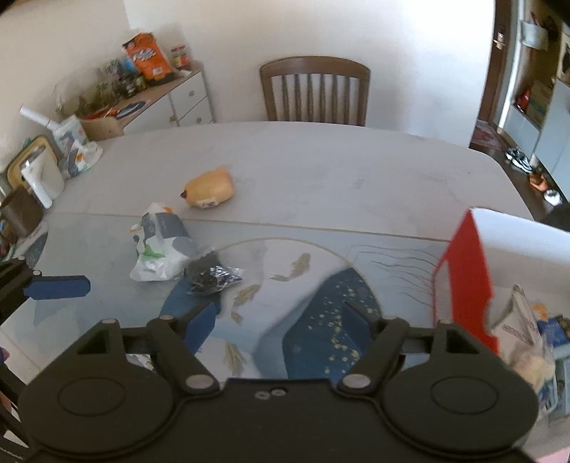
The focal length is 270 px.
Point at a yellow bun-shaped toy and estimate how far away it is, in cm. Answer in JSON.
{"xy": [210, 188], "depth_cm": 35.2}
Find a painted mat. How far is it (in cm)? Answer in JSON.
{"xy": [320, 285], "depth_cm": 28.6}
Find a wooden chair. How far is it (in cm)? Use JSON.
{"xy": [315, 93], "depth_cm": 102.2}
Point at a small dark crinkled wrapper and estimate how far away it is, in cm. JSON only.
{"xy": [211, 276], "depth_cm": 27.8}
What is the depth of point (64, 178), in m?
0.536
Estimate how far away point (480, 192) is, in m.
0.356
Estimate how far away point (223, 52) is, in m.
0.936
